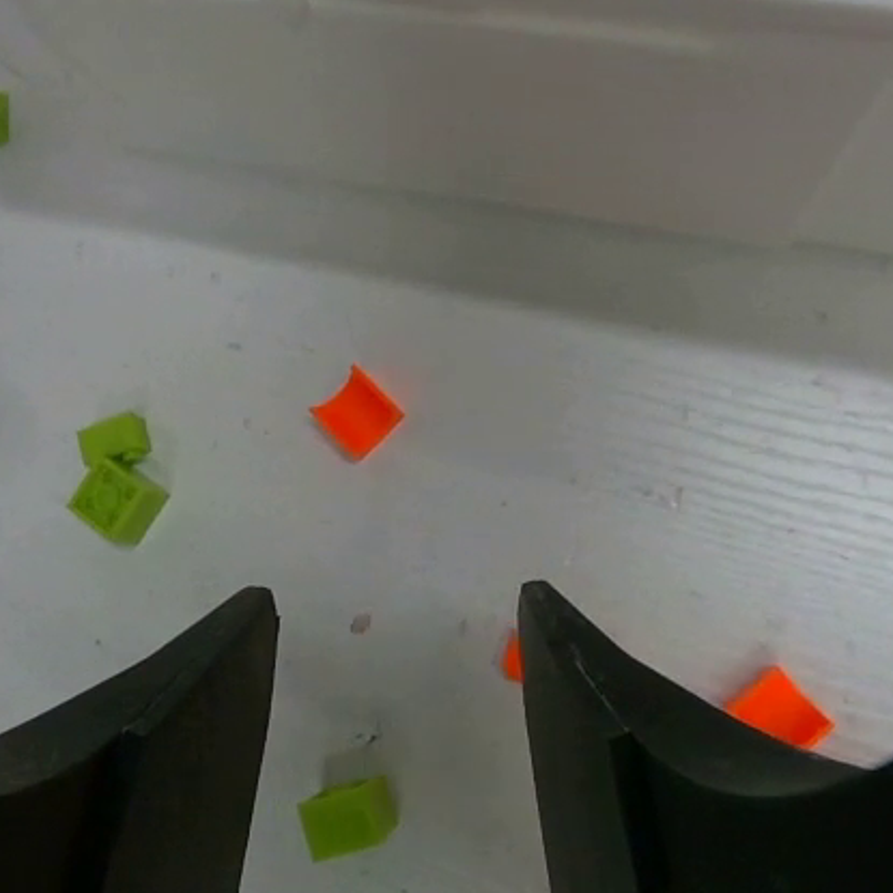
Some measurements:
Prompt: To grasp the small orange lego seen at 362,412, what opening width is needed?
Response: 0.7 in

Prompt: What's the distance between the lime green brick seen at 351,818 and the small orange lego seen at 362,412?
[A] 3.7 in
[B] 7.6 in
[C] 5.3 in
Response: A

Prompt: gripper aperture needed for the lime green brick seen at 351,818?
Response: 0.5 in

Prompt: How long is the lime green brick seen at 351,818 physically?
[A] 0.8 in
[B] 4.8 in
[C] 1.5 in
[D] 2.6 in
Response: A

